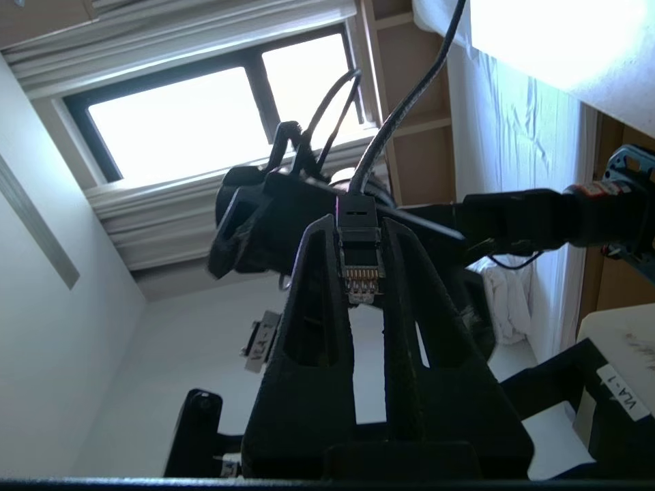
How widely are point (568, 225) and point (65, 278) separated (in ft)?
8.050

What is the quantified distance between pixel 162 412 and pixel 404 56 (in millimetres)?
2309

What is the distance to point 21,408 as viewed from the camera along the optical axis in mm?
1895

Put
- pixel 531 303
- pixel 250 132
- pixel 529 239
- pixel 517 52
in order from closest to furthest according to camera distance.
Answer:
pixel 529 239 → pixel 517 52 → pixel 531 303 → pixel 250 132

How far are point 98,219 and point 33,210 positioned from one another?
535mm

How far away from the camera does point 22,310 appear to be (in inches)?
78.91

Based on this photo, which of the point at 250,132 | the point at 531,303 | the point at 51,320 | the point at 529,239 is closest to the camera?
the point at 529,239

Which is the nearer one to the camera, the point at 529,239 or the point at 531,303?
the point at 529,239

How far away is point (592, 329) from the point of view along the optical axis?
30.9cm

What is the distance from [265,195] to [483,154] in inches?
84.54

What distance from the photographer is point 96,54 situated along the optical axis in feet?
7.450

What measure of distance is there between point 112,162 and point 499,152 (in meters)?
2.222

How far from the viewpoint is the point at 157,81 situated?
2.531 meters

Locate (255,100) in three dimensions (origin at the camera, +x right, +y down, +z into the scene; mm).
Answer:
(-435, -861, 2624)

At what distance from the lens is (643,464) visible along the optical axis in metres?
0.240

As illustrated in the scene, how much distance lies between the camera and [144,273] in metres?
2.999

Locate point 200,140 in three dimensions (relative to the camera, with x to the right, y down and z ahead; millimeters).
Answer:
(-791, -650, 2715)

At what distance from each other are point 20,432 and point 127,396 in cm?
60.0

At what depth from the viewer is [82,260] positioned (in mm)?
2482

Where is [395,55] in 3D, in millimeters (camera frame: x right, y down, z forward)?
(365, -1043, 2436)

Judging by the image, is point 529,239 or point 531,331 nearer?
point 529,239

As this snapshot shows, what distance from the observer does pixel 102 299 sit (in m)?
2.596

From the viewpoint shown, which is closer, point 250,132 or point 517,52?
point 517,52
